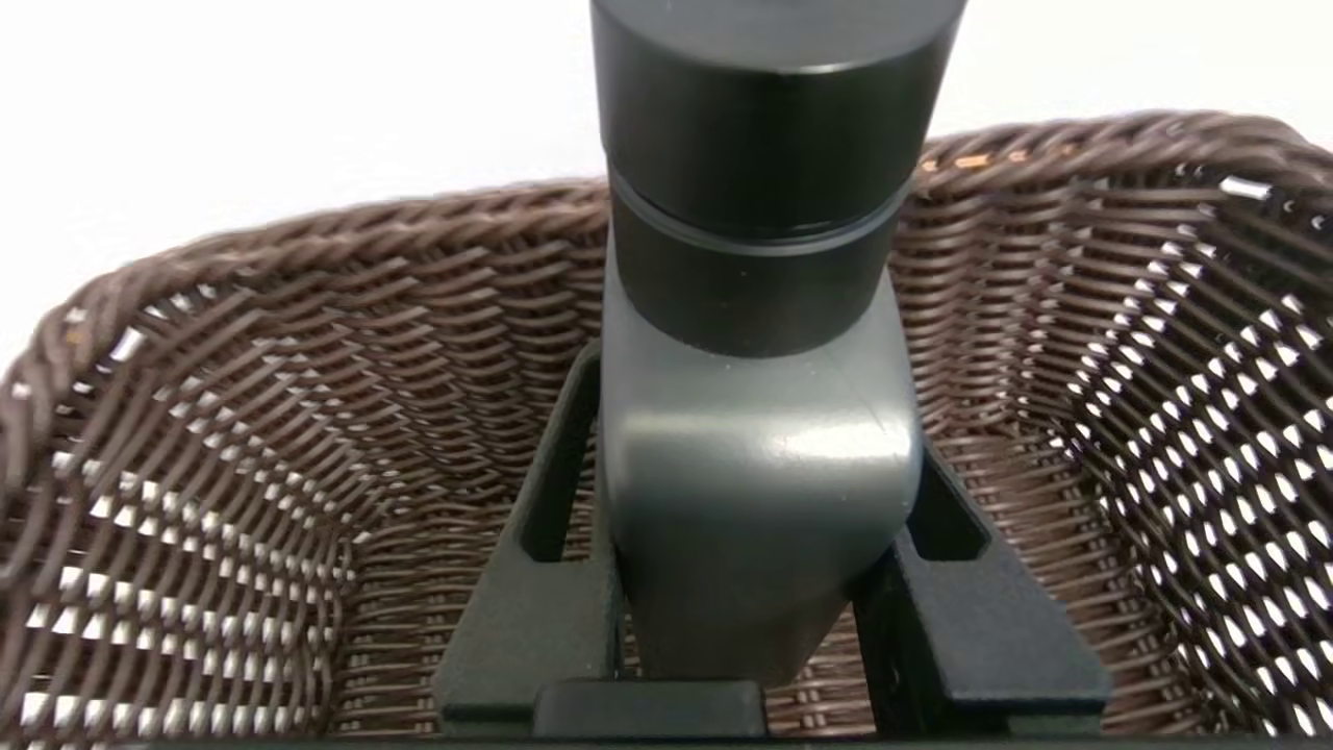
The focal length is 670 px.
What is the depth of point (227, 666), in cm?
16.6
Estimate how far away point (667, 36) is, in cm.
5.1
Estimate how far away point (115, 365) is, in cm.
15.2
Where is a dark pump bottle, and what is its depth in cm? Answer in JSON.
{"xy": [765, 95], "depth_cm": 5.0}
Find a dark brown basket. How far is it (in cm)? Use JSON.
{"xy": [279, 394], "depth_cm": 18.2}
